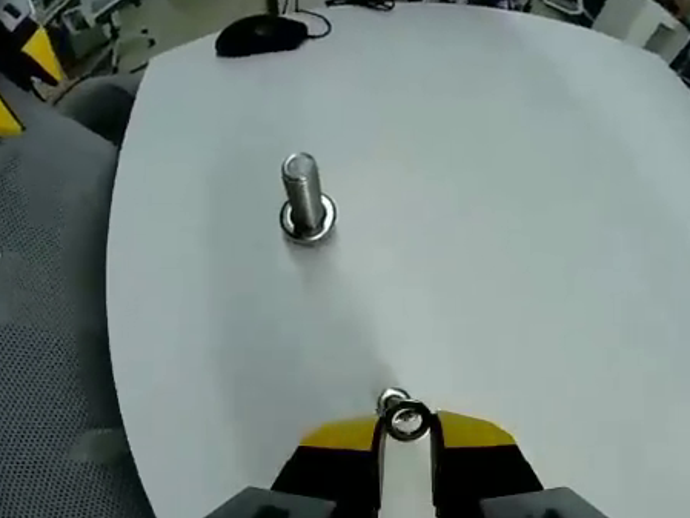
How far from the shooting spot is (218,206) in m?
0.230

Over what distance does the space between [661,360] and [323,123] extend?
364 mm

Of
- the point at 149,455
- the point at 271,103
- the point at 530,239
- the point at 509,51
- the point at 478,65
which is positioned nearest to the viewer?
the point at 149,455

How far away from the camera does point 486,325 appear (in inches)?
7.52

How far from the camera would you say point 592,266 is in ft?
0.671

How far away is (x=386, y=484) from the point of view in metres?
0.155

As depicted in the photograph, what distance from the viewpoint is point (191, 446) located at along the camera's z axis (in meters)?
0.165

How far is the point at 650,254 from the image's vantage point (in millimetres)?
208

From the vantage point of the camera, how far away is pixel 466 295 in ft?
0.652

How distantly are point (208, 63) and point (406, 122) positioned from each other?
9.94 inches

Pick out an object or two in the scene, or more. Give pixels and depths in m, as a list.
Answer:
- white desk (573, 212): 0.224 m

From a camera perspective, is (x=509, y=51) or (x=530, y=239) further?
(x=509, y=51)

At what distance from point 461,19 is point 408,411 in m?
0.490

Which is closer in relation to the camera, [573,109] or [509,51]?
[573,109]

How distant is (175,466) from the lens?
159 mm

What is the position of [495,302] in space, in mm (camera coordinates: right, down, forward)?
(99, 28, 197)

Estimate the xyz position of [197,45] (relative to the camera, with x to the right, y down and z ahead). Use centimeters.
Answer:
(-21.0, -28.5, 33.6)

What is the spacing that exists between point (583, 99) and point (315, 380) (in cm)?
43.1
